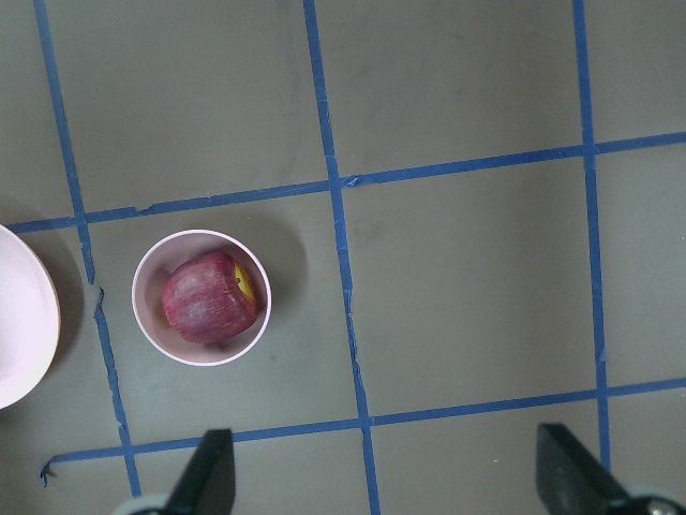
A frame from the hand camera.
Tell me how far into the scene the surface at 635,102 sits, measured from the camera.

about 449 millimeters

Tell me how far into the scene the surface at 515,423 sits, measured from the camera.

about 497 millimeters

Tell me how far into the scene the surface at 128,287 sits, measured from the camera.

about 482 millimeters

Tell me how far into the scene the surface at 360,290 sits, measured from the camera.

about 478 millimeters

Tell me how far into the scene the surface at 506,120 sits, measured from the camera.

about 452 millimeters

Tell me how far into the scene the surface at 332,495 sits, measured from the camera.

about 511 millimeters

